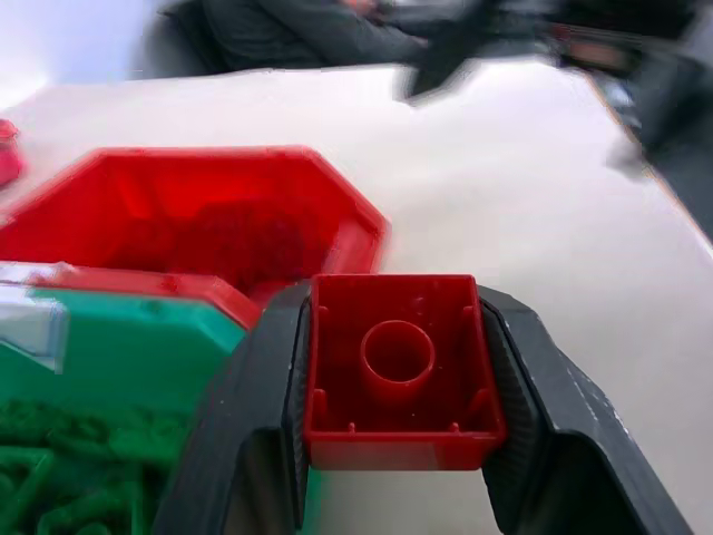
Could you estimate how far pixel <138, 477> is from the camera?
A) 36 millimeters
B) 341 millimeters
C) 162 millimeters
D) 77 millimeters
C

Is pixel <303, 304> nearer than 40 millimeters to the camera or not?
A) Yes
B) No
B

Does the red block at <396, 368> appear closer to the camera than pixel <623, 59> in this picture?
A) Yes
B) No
A

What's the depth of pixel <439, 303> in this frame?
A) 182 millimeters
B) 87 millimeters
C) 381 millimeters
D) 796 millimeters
B

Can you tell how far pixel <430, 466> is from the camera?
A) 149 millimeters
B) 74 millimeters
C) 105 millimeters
B

